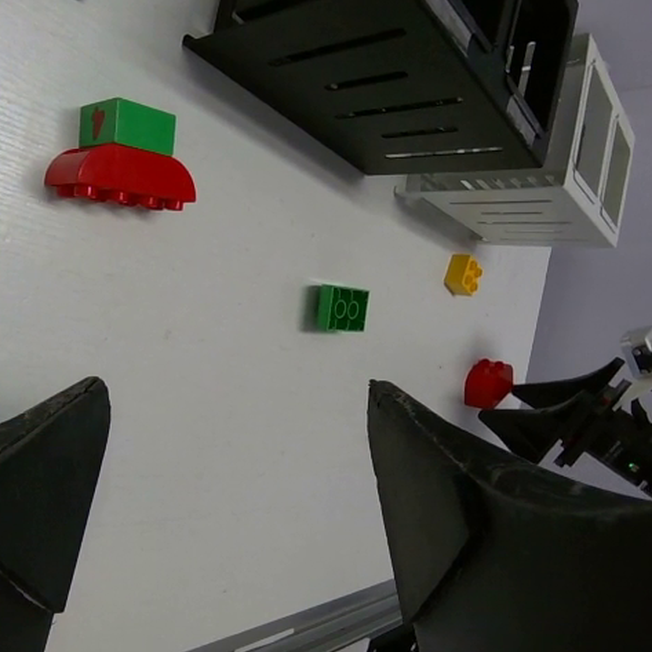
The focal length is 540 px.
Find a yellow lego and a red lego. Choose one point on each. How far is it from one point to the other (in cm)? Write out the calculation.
Yellow lego: at (463, 273), depth ≈ 53.4 cm
Red lego: at (108, 172), depth ≈ 23.1 cm
Offset in the image plane ≈ 27.0 cm
Depth offset = 53.4 - 23.1 = 30.3 cm
Distance = √(offset in the image plane² + depth offset²) = √(27.0² + 30.3²) = 40.6 cm
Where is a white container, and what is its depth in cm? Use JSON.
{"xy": [567, 201], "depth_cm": 39.5}
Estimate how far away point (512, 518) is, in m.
0.064
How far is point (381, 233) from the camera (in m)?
0.449
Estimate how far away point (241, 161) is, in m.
0.327
